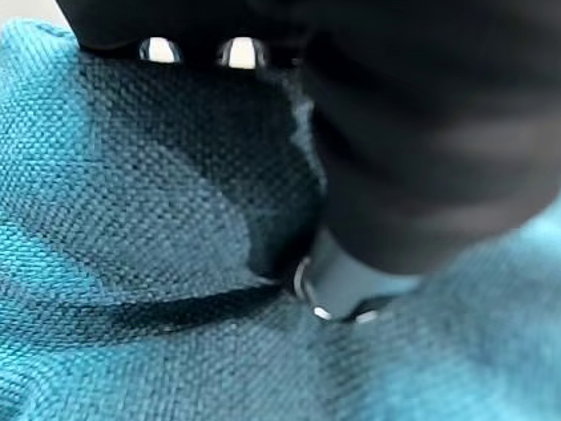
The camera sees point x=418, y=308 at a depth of 0.120 metres.
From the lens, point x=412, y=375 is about 0.109 metres away.
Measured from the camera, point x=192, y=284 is 0.103 metres away.
